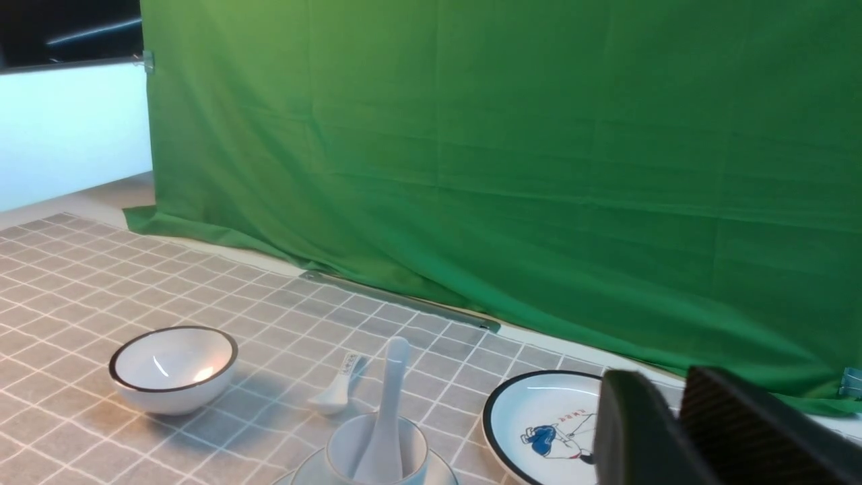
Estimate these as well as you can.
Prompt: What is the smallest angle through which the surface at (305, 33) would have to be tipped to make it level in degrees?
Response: 86

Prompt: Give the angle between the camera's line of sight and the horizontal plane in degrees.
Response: 23

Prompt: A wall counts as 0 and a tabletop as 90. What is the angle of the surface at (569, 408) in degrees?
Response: 85

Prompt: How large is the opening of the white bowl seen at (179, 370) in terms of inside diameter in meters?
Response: 0.104

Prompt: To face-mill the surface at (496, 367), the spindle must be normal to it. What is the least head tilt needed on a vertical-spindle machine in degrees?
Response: 0

